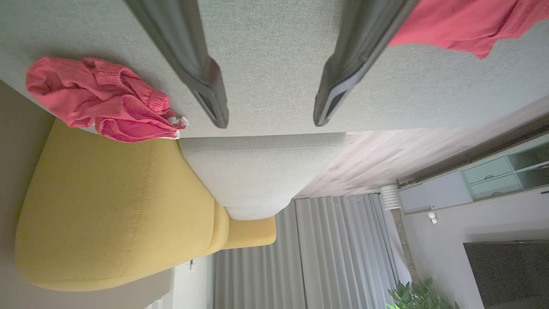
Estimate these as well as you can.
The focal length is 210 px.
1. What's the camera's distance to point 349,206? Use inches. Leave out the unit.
155.8
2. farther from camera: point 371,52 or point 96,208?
point 96,208
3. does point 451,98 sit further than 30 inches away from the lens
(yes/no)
no
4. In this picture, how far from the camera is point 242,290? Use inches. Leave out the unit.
126.8
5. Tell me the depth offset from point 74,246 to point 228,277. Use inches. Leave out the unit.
111.8
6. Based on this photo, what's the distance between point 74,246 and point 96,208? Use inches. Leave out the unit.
3.4
